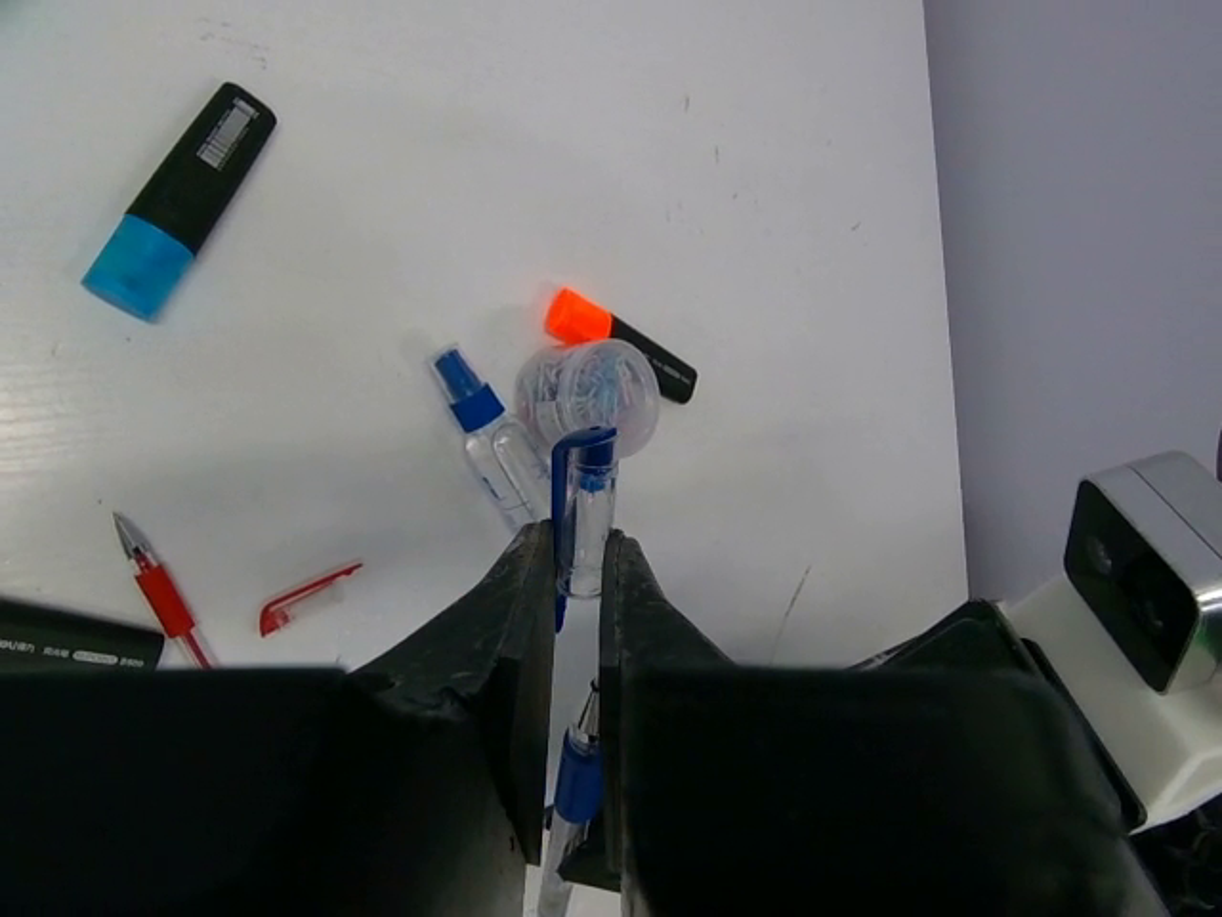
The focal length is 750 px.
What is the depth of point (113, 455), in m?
0.29
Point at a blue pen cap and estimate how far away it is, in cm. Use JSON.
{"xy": [142, 262], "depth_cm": 28.5}
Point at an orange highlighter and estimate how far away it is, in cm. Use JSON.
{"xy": [579, 319], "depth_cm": 40.6}
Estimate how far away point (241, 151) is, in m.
0.31
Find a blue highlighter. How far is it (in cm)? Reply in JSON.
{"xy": [163, 230], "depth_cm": 28.8}
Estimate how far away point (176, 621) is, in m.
0.30
